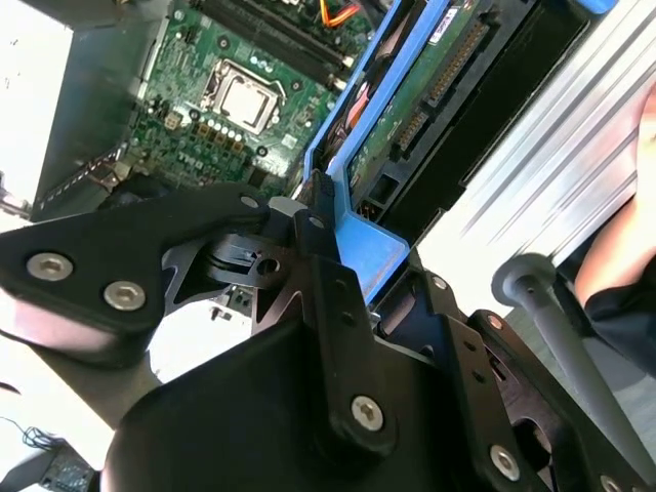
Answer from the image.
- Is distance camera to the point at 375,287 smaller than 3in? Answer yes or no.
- no
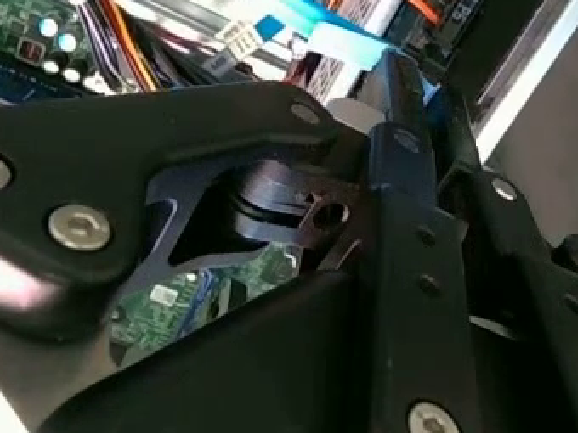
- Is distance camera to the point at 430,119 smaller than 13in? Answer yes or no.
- yes
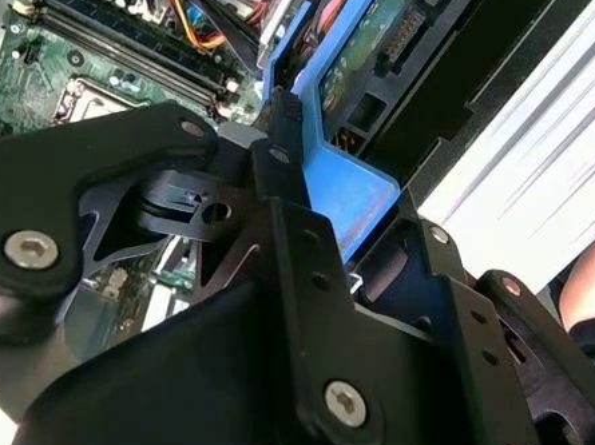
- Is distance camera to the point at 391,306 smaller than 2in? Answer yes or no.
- no
